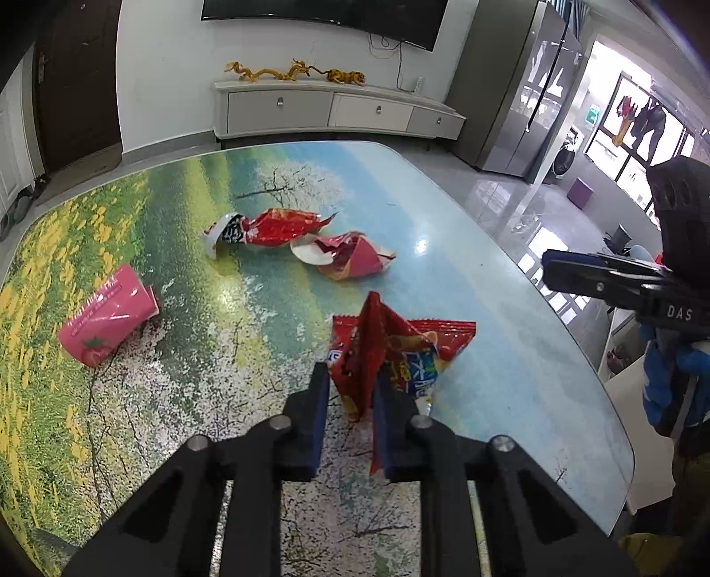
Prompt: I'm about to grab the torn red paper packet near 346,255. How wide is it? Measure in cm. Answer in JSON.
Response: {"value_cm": 3.0}

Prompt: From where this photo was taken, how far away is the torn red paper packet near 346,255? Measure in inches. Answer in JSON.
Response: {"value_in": 7.0}

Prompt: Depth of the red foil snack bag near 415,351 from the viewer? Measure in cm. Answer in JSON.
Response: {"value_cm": 11.4}

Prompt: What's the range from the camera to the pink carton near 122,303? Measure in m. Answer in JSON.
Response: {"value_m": 0.113}

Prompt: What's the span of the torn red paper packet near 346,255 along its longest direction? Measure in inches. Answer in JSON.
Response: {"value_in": 2.6}

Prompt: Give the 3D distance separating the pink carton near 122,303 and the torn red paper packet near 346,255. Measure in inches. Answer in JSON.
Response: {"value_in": 5.7}

